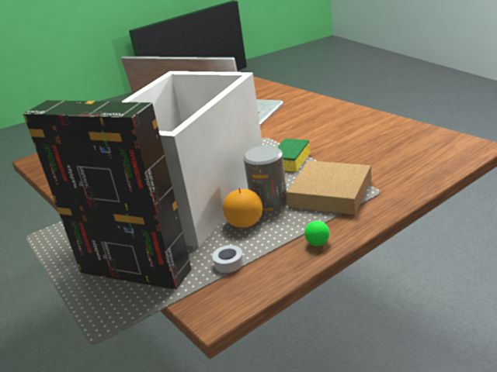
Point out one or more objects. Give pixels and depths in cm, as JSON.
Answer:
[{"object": "box", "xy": [112, 189], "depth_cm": 82.3}, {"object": "sponge", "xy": [294, 153], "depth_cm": 118.1}]

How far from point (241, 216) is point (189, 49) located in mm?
3077

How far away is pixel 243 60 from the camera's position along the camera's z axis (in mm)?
4176

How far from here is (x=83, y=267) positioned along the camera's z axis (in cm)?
95.0

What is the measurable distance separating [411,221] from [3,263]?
1873 millimetres

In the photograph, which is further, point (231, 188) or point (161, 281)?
point (231, 188)

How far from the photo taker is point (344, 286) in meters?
1.88

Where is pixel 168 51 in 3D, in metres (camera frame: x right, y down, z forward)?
(-0.546, -0.925, 3.763)

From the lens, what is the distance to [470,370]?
151.2cm

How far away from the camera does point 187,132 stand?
909 mm

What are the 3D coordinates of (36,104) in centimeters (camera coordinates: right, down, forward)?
(-146.8, -56.8, 380.4)

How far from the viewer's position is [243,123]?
1090 mm

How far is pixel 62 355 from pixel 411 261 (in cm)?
122.7

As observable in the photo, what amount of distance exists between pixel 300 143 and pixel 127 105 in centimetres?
52.0

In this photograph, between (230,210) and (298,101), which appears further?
(298,101)

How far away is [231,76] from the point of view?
1.11m

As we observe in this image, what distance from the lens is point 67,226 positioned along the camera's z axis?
90.9 cm

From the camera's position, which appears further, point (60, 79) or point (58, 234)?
point (60, 79)
